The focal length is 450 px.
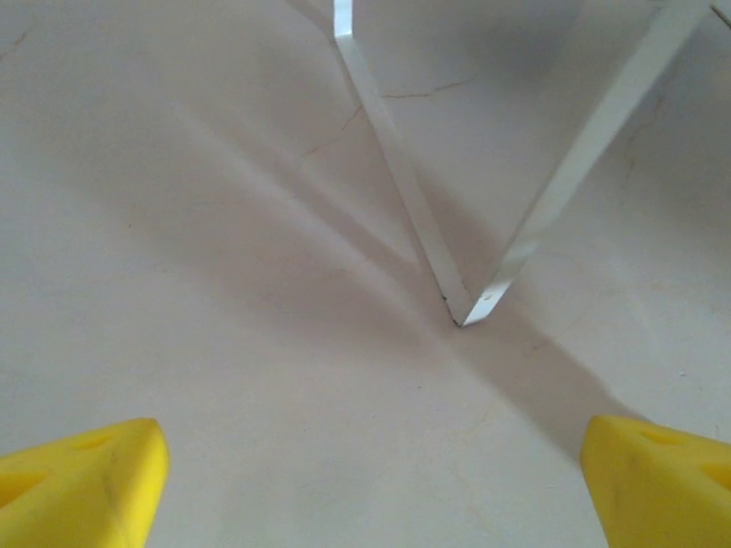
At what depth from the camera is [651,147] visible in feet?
0.87

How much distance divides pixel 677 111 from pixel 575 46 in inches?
3.07

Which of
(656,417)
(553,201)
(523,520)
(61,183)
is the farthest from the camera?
(61,183)

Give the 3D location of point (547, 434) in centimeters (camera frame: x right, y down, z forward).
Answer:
(7.7, 6.8, 18.9)

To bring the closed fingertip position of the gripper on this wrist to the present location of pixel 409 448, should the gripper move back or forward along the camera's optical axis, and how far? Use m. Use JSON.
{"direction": "forward", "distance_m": 0.089}

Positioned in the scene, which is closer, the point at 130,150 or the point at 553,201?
the point at 553,201

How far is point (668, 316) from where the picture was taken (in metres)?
0.22

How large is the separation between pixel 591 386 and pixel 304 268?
0.14 metres

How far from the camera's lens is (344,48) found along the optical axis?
0.28 meters

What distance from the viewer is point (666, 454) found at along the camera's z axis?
71 millimetres

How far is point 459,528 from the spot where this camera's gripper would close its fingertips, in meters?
0.11

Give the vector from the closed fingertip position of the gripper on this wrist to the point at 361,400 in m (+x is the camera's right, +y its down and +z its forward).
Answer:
(-0.004, 0.019, 0.096)

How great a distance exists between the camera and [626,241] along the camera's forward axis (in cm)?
23.4

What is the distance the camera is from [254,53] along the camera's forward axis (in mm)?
276

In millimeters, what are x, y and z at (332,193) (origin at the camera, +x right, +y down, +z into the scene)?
(-17, -42, 234)

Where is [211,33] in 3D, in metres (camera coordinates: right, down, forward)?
(-0.097, -0.151, 0.281)

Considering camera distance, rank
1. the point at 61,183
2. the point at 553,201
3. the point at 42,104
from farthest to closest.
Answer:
the point at 42,104 → the point at 61,183 → the point at 553,201

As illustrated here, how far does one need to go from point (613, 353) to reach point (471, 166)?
0.12m

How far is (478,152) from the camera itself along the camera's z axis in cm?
25.3

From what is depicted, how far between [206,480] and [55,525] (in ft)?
0.39

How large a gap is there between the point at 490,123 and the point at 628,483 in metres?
0.23

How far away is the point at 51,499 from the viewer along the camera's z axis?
0.06 m

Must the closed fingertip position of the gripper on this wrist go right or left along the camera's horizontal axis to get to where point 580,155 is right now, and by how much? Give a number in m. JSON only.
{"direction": "right", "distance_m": 0.049}

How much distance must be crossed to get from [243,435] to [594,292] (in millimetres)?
175

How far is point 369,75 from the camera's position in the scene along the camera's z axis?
0.27m

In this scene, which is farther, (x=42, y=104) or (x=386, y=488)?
(x=42, y=104)

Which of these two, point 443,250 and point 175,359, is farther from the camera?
point 443,250
